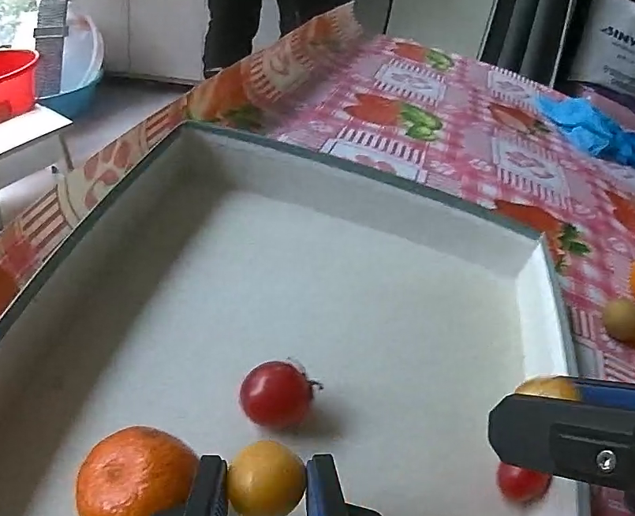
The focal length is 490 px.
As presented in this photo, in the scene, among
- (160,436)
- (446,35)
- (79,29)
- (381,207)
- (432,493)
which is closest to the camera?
(160,436)

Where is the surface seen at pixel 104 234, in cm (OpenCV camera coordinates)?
(-9.0, -1.2, 19.5)

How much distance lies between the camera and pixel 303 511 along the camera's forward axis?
142 mm

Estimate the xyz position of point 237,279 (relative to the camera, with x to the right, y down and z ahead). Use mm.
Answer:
(-36, 10, 219)

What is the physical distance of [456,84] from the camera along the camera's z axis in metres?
0.541

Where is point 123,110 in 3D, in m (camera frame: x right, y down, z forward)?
(-0.623, -0.513, 1.482)

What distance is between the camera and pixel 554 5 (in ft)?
3.445

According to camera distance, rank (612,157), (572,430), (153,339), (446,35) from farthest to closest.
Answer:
1. (446,35)
2. (612,157)
3. (153,339)
4. (572,430)

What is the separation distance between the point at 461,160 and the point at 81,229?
292mm

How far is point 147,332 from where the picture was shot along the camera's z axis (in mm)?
186

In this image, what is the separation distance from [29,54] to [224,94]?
125.7 cm

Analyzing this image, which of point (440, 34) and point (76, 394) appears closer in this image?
point (76, 394)

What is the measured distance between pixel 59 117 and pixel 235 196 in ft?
3.537

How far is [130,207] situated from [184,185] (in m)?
0.049

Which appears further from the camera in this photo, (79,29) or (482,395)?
(79,29)

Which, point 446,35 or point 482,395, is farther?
point 446,35

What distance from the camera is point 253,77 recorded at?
37.2 centimetres

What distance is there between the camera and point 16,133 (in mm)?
1020

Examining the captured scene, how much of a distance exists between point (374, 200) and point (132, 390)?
15.9 centimetres

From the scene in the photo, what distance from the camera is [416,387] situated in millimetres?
193

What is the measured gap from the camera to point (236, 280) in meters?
0.218

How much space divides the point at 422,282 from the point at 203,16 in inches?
58.23

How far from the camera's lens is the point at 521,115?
1.685ft
